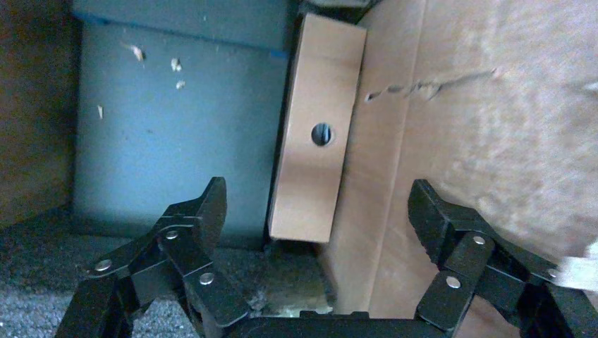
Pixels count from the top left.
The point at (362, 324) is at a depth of 70 millimetres.
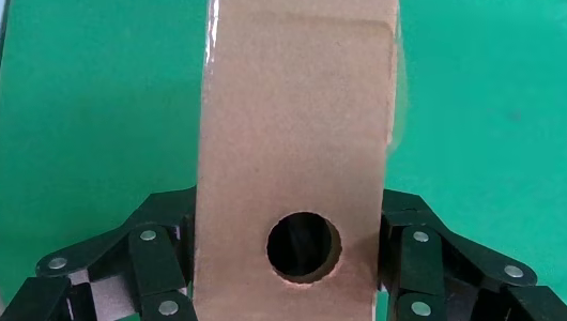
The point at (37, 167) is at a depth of 404 millimetres.
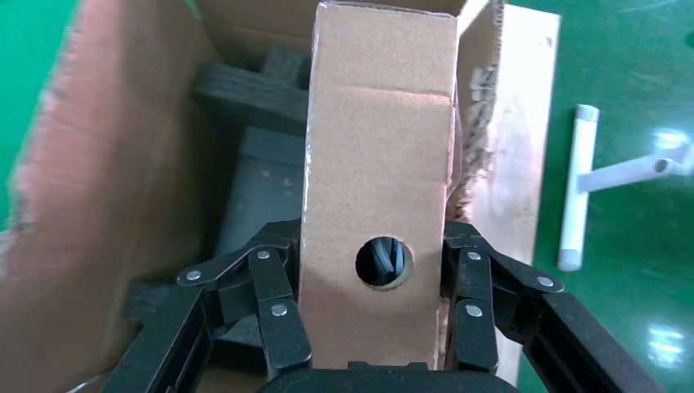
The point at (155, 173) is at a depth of 385 millimetres.
